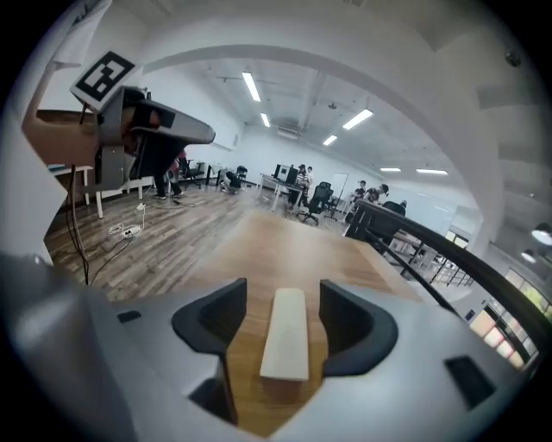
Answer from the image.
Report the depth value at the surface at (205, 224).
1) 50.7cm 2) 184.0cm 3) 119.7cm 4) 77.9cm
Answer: 2
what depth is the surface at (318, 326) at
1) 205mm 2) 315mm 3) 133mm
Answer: 1
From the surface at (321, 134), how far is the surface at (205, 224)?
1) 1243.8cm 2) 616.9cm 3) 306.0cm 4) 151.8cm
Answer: 2
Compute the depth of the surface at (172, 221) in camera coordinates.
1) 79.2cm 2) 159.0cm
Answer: 2
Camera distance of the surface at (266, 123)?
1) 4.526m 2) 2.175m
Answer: 1
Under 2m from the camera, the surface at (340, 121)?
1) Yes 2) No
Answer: 2
